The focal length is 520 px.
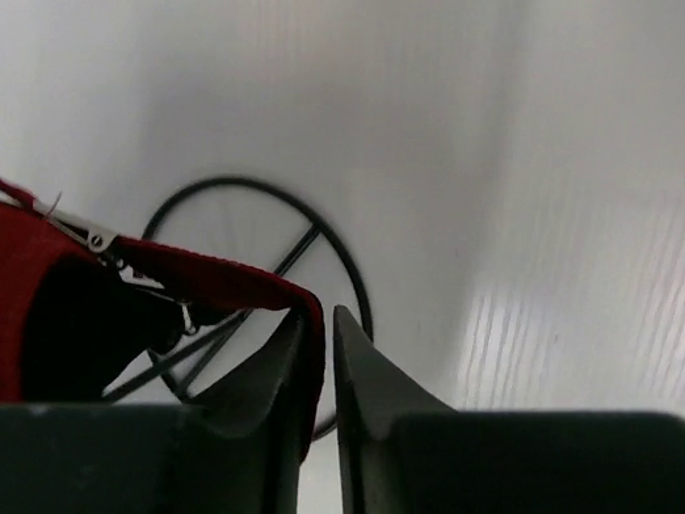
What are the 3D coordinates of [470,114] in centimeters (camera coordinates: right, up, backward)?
(5.0, 5.7, -20.6)

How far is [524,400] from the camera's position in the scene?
0.726ft

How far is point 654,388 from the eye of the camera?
200mm

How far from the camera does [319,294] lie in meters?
0.249

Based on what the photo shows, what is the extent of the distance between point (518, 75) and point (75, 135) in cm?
24.2

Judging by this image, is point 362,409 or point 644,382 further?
point 644,382

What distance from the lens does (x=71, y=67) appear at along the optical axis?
28.2cm

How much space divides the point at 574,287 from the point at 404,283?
0.069m

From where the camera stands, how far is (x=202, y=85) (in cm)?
25.1

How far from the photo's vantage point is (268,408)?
0.252 ft

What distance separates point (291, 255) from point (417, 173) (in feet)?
0.234

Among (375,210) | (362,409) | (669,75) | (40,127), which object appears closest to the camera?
(362,409)

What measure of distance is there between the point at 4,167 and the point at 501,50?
1.005 feet

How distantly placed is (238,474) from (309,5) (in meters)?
0.217

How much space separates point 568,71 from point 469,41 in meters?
0.039

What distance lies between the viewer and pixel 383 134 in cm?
22.1

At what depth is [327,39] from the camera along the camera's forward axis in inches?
8.75

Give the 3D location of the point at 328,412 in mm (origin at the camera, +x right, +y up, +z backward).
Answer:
(-8, -80, -265)

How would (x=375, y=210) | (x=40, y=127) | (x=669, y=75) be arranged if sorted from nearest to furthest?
(x=669, y=75), (x=375, y=210), (x=40, y=127)

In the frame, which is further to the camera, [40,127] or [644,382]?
[40,127]

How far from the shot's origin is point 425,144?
0.706 ft

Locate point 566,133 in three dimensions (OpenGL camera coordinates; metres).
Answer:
(0.084, 0.047, -0.194)
